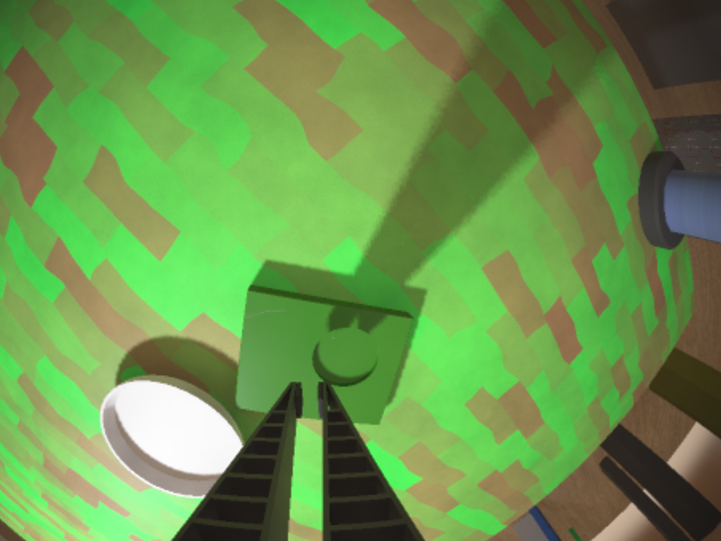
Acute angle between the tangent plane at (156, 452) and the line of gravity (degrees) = 90
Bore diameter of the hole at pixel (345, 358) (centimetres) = 4
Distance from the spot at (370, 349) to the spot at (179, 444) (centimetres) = 15
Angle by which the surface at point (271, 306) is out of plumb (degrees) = 90
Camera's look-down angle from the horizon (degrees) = 74
